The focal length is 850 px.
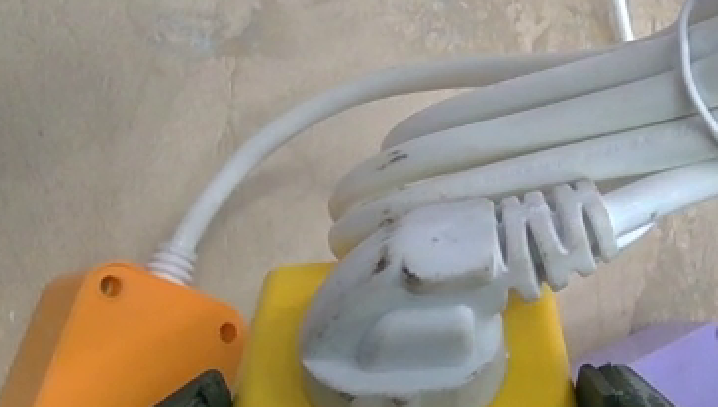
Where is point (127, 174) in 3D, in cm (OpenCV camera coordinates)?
(-6.9, -0.8, 26.9)

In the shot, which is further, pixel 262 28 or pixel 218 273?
pixel 262 28

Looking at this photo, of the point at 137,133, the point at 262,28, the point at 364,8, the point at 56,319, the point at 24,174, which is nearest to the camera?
the point at 56,319

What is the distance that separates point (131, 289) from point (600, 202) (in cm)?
14.6

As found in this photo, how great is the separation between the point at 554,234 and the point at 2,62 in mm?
186

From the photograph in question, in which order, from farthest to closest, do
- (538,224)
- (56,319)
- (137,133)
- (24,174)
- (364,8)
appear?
(364,8) → (137,133) → (24,174) → (56,319) → (538,224)

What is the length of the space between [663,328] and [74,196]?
0.300m

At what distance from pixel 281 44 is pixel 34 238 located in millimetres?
110

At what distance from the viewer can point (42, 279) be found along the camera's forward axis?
0.249 metres

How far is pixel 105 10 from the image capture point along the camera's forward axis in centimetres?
27.2

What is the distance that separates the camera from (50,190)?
0.834 feet

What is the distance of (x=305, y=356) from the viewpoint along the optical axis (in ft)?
0.427

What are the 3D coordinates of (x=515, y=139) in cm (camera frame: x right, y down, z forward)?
(2.4, -1.0, 12.8)

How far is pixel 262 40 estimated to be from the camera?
1.002 feet

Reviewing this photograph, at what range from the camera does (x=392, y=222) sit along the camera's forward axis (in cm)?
13.0

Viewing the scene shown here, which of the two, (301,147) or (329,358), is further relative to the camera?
(301,147)

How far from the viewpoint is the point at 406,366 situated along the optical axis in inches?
5.02

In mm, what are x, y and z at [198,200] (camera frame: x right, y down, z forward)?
(-49, -1, 274)

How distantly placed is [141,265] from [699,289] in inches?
13.10

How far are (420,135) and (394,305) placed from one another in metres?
0.029

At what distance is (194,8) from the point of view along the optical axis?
0.291 m

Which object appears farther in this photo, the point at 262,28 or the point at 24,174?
the point at 262,28

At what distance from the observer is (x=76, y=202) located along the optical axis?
0.258 m
